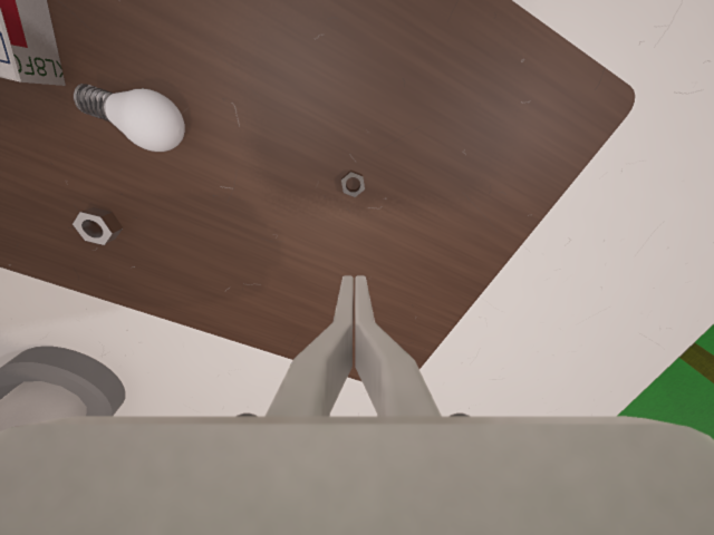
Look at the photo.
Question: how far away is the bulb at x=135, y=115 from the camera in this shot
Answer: Around 13.2 cm.

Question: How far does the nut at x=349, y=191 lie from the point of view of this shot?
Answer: Around 17.1 cm.

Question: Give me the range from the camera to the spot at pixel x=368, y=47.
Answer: Around 14.3 cm.

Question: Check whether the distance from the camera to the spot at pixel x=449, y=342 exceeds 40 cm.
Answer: No.

